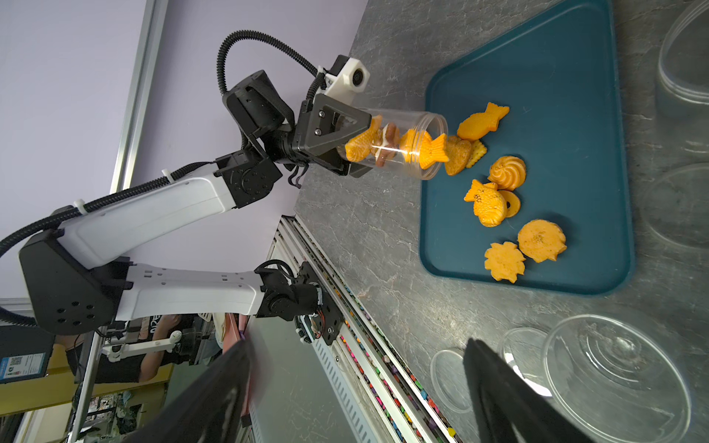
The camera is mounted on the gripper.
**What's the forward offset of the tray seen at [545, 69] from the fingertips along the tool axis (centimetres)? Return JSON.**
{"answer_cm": 27.8}

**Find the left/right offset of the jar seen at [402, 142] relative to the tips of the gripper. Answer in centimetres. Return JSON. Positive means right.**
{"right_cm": 4.5}

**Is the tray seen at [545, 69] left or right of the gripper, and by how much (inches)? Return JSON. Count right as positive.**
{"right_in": 8.8}

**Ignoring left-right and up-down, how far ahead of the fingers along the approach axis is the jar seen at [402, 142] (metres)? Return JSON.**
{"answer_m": 0.194}

